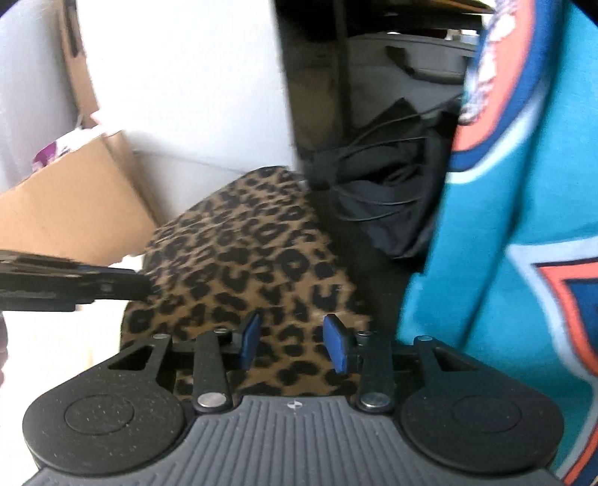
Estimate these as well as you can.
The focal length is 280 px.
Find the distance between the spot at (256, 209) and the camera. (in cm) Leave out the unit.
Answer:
28.9
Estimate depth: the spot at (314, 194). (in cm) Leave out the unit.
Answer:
35.8
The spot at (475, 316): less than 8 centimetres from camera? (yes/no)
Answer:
no
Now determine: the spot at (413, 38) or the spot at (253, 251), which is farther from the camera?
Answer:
spot at (413, 38)
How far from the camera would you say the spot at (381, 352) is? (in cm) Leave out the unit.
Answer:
7.8
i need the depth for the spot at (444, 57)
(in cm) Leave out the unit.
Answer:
36.8
